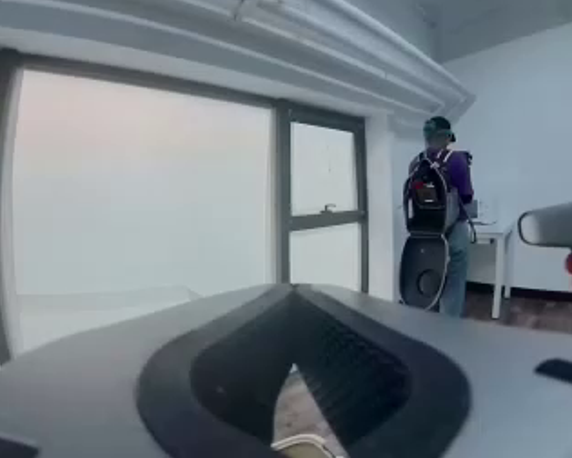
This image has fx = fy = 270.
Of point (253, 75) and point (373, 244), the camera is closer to point (253, 75).
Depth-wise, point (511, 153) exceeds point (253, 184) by 1.0 ft.
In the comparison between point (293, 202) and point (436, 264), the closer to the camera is point (436, 264).
